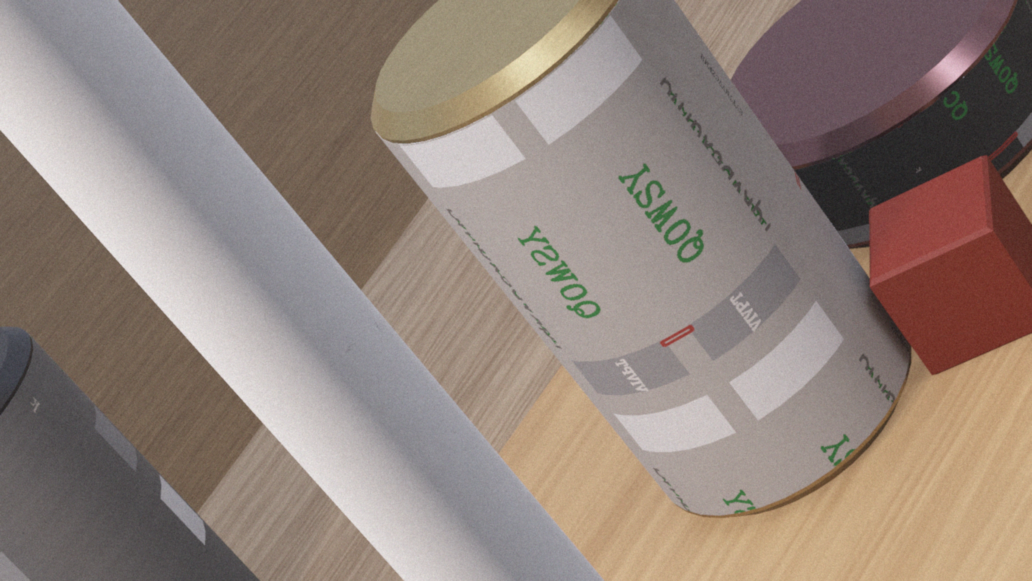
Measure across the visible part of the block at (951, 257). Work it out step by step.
Actual size ≈ 4.0 cm
Endpoints: (918, 186), (994, 348)
Size in the image = √((994 − 918)² + (348 − 186)²) = 179 px
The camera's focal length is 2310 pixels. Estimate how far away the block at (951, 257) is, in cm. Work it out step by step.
Distance = focal length × actual size ÷ size in the image = 2310 × 4.0 ÷ 179 = 51.6 cm
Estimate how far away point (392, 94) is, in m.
0.475
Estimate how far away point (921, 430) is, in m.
0.496
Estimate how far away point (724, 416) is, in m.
0.487
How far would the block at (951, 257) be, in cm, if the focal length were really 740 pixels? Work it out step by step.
Distance = focal length × actual size ÷ size in the image = 740 × 4.0 ÷ 179 = 16.5 cm
